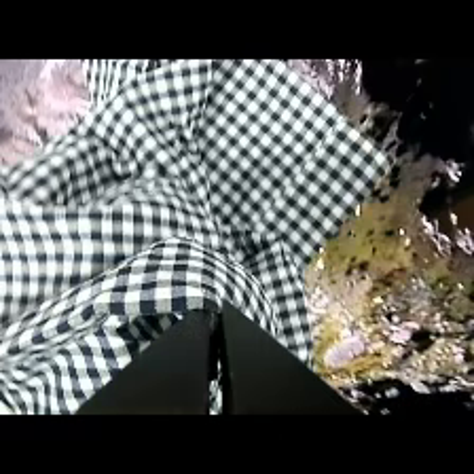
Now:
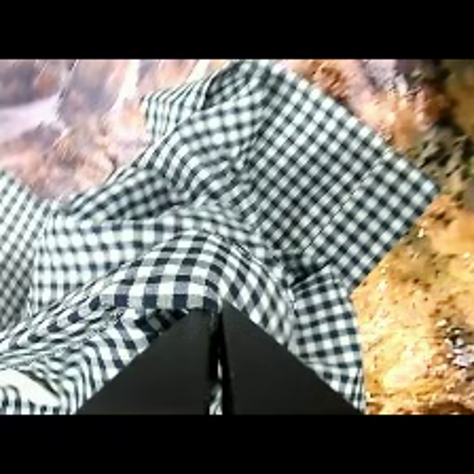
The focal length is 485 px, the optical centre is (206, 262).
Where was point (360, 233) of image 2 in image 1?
[312, 208]
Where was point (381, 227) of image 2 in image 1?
[333, 201]
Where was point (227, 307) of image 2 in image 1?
moved
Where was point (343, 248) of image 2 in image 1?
[295, 223]
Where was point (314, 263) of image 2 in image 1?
[264, 239]
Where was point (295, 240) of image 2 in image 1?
[245, 215]
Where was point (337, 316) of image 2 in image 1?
[287, 295]
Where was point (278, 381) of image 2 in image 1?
on the gripper
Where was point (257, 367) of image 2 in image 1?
on the gripper
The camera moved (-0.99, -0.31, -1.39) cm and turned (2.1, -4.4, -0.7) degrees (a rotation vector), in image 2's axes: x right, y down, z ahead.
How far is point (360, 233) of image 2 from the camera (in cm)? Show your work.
In image 1: (312, 208)
Lens distortion: small
With the camera's turn undone = (312, 208) rotated by (-2.1, 4.4, 0.7) degrees = (352, 227)
Shift in x = 352 - 360 = -8 px, too small to triangulate
Estimated depth: about 31.7 cm
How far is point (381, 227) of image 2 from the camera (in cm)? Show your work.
In image 1: (333, 201)
Lens distortion: small
With the camera's turn undone = (333, 201) rotated by (-2.1, 4.4, 0.7) degrees = (374, 220)
Shift in x = 374 - 381 = -7 px, too small to triangulate
Estimated depth: about 31.3 cm
